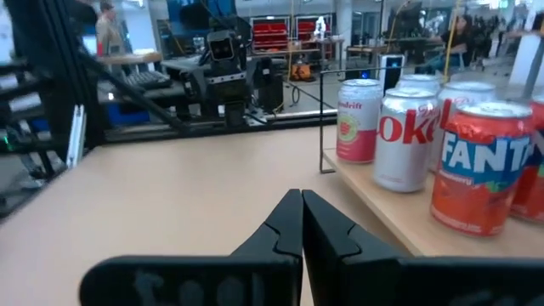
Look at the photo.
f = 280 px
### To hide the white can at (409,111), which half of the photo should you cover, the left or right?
Right

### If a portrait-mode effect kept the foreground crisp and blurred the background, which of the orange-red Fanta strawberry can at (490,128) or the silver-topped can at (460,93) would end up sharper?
The orange-red Fanta strawberry can

